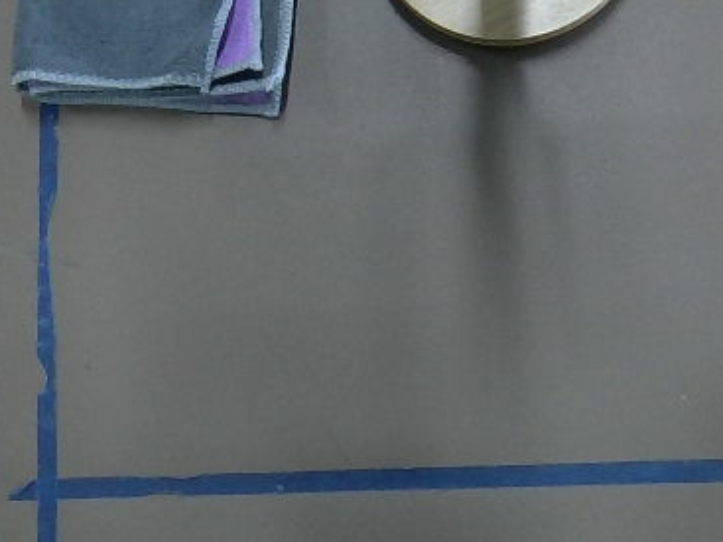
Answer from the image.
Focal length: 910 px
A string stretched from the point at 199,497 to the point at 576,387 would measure 181 mm.
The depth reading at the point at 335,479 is 417 mm.
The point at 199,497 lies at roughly 424 mm from the camera.
